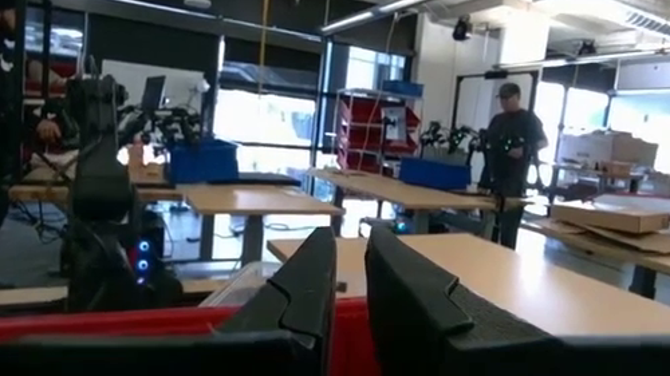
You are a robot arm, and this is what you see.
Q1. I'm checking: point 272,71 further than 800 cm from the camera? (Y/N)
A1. N

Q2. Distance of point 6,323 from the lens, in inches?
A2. about 12.3 in

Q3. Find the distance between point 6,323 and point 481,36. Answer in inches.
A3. about 227.0 in

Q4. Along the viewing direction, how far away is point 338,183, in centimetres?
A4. about 332.2 cm

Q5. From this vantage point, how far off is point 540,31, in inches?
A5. about 202.0 in

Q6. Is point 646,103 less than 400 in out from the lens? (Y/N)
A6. Y

